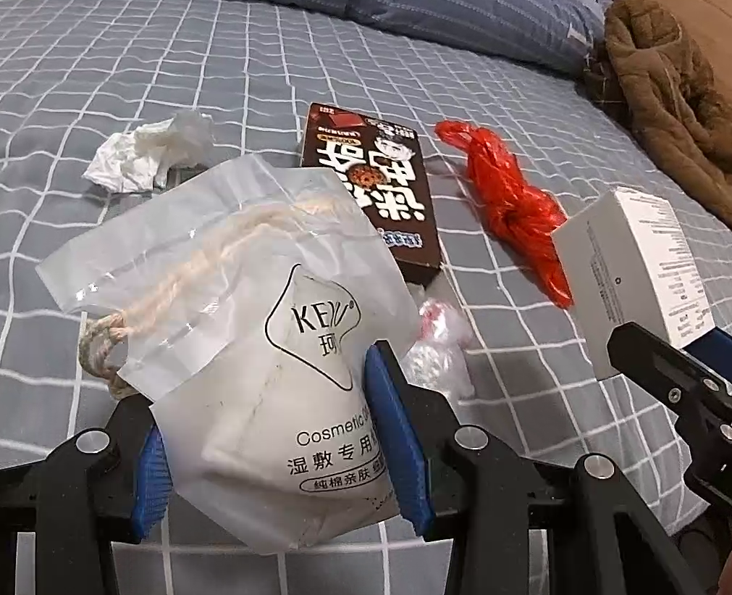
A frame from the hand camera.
Less than 56 centimetres between the lens and the brown cookie box? yes
Which of the red plastic bag or point (464,114) is the shorter distance from the camera? It looks like the red plastic bag is nearer.
Measured from the camera, is point (610,162) farther than point (130,364)? yes
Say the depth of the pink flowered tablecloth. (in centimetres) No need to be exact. This photo doesn't show any pink flowered tablecloth.
